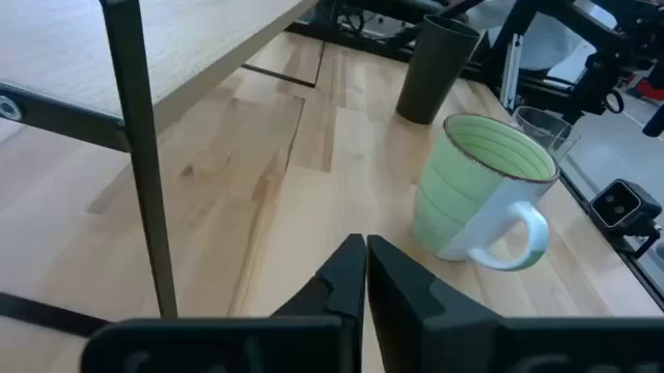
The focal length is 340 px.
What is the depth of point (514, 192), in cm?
22.2
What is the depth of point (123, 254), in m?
0.205
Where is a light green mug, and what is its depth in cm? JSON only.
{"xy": [488, 191], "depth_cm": 22.6}
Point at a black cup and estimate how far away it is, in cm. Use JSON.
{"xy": [448, 39], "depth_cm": 41.8}
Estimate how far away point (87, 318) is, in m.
0.179
